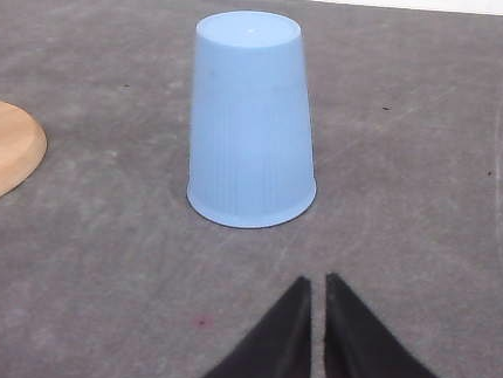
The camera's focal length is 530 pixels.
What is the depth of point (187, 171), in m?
0.361
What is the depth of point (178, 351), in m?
0.242
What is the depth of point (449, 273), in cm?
29.4
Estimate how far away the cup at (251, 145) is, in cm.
30.7
